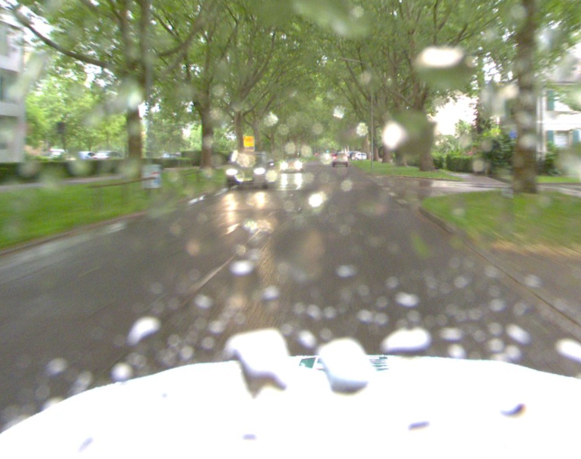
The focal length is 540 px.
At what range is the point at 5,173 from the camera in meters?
24.8

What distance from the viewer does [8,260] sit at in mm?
8400

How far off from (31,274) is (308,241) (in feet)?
13.5

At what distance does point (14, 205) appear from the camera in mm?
13789

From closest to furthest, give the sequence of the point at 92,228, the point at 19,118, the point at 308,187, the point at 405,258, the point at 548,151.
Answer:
the point at 405,258
the point at 92,228
the point at 308,187
the point at 548,151
the point at 19,118

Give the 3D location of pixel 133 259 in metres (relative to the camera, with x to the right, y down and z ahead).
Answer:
(-2.22, 0.38, 8.19)

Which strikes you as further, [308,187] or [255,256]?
[308,187]

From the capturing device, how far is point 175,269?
24.1 feet

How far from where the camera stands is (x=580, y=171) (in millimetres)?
35639

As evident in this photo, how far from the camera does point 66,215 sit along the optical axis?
1308cm

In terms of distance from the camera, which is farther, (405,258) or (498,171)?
(498,171)

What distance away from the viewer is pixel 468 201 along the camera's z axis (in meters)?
14.1

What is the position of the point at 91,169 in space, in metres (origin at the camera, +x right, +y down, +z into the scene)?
(-11.56, -3.66, 32.97)

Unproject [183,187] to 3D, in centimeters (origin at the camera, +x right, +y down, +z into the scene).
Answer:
(-420, -173, 2227)

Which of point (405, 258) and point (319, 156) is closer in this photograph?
point (405, 258)

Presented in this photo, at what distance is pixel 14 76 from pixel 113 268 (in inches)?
1622

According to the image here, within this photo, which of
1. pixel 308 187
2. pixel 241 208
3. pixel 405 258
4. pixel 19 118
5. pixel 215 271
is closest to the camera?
pixel 215 271

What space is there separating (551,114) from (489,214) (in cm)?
3106

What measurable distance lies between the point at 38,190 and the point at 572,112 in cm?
2966

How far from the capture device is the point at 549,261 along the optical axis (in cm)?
704

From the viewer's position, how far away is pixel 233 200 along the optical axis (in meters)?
17.7

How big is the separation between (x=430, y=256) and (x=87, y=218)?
821cm

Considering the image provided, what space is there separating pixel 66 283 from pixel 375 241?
15.5 feet
